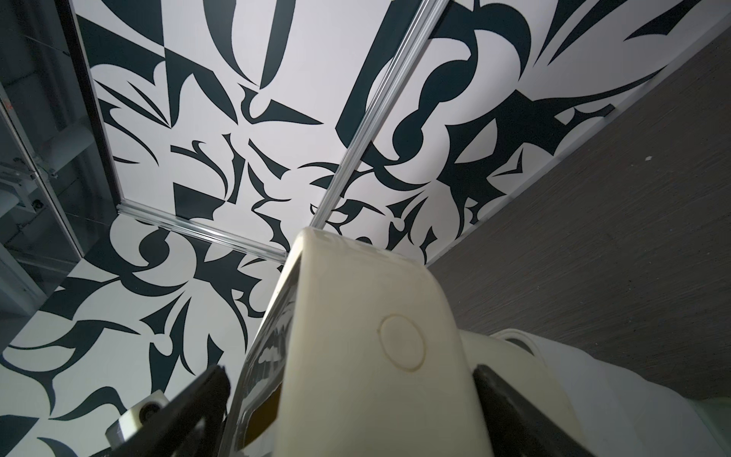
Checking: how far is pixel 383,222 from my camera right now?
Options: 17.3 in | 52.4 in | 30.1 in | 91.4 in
30.1 in
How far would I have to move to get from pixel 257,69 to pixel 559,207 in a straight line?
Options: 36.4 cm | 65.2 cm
65.2 cm
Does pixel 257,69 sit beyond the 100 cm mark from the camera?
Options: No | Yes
No
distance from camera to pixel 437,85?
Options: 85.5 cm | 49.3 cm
49.3 cm
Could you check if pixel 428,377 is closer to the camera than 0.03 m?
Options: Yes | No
No
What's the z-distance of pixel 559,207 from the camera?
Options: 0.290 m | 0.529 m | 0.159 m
0.529 m
